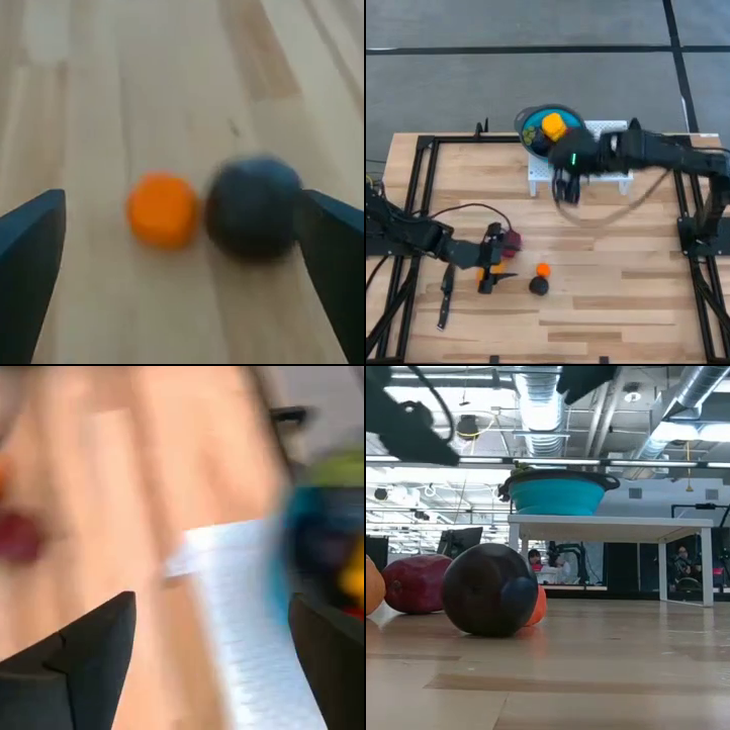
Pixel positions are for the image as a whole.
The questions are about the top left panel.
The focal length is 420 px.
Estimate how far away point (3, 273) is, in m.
0.069
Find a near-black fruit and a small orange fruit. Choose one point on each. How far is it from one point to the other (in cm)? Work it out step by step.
Near-black fruit: at (253, 206), depth: about 20.6 cm
Small orange fruit: at (163, 211), depth: about 22.8 cm
Gap across the image: about 4.4 cm
Depth gap = 22.8 - 20.6 = 2.2 cm
Total distance = sqrt(gap across the image^2 + depth gap^2) = sqrt(4.4^2 + 2.2^2) = 4.9 cm
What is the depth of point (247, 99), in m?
0.313
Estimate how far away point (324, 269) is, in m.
0.092
